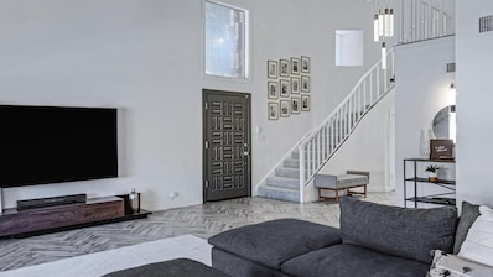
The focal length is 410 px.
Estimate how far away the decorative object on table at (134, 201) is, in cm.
621.9
